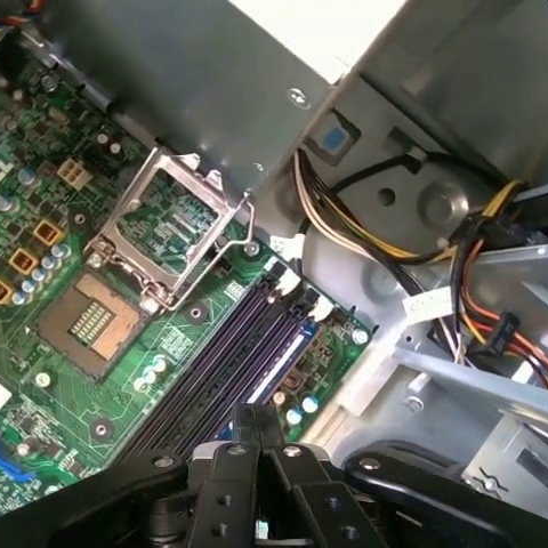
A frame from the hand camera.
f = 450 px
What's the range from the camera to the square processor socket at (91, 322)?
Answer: 22cm.
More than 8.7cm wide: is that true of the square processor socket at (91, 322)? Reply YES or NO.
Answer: NO.
